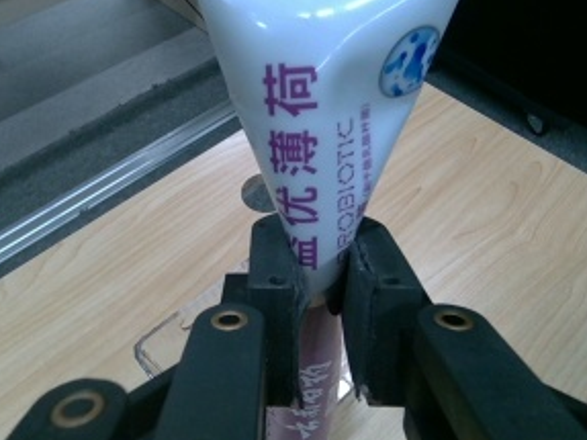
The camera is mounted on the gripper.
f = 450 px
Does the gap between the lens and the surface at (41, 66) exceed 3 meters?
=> No
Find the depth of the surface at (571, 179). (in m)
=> Somewhere near 0.45 meters.
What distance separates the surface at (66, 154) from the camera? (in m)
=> Looks like 1.29 meters.
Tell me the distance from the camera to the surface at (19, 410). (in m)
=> It's 0.31 meters away.
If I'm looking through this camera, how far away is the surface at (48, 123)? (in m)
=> The depth is 1.36 meters.
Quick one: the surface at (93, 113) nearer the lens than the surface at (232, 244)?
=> No
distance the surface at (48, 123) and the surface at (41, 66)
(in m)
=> Roughly 0.32 meters in a straight line.
